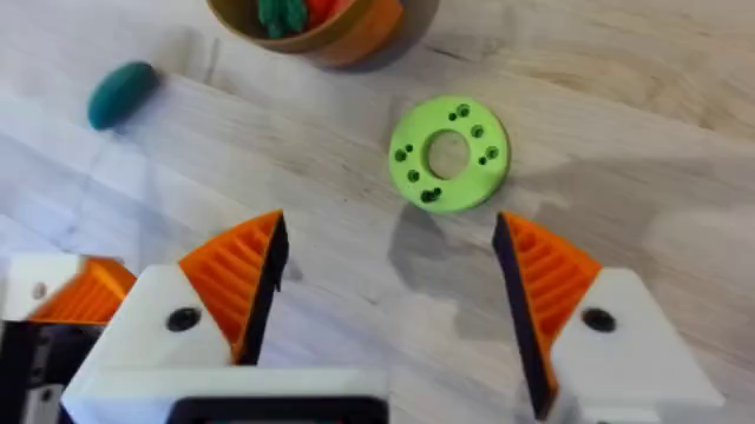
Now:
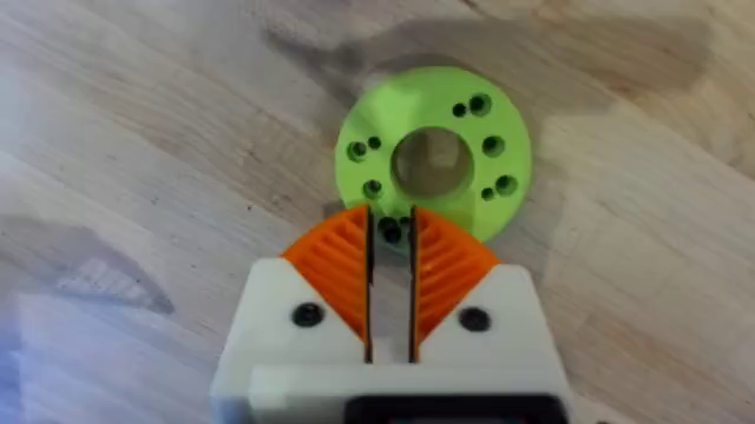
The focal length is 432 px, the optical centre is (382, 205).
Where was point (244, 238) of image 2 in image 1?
[344, 220]
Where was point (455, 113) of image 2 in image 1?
[451, 119]
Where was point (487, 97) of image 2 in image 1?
[467, 105]
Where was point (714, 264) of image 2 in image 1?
[666, 182]
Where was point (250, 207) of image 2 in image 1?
[346, 200]
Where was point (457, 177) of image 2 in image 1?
[465, 156]
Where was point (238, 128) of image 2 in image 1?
[336, 154]
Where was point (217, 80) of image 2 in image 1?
[323, 130]
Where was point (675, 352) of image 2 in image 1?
[661, 256]
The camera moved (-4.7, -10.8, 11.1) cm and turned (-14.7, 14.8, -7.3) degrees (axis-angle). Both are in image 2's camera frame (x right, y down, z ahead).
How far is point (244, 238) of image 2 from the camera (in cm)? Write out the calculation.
Match in image 1: (344, 220)
Lens distortion: small
Corrected for the turn = (344, 220) rotated by (14.7, -14.8, 7.3) degrees = (229, 92)
Parallax in y = 92 − 238 = -146 px
Pixels from centre = 92 − 205 = -113 px
Depth = (focal length × move down − pixels from centre × move ahead) / parallax = (432 × (-10.8) − (-113) × 11.1) / (-146) = (-4665.6 − (-1254.3)) / (-146) = -3411.3 / (-146) = 23.4 cm
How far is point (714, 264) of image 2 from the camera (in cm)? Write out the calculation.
Match in image 1: (666, 182)
Lens distortion: small
Corrected for the turn = (666, 182) rotated by (14.7, -14.8, 7.3) degrees = (541, 104)
Parallax in x = 541 − 714 = -173 px
Pixels from centre = 541 − 382 = 159 px
Depth = (focal length × move right − pixels from centre × move ahead) / parallax = (432 × (-4.7) − 159 × 11.1) / (-173) = (-2030.4 − 1764.9) / (-173) = -3795.3 / (-173) = 21.9 cm
